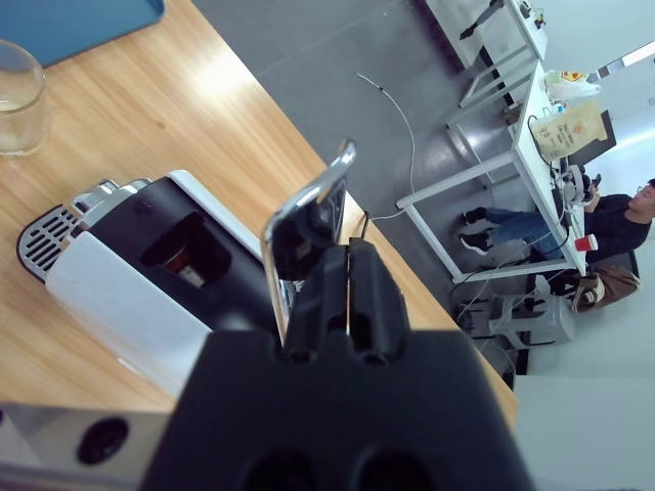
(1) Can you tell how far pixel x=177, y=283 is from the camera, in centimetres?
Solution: 16.2 centimetres
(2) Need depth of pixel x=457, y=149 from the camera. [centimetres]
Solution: 267.4 centimetres
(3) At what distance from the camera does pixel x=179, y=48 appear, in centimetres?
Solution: 41.3 centimetres
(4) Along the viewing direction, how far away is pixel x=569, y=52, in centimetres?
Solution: 319.9 centimetres
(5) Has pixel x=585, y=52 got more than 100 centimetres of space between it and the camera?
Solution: yes
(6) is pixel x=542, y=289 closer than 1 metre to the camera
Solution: no
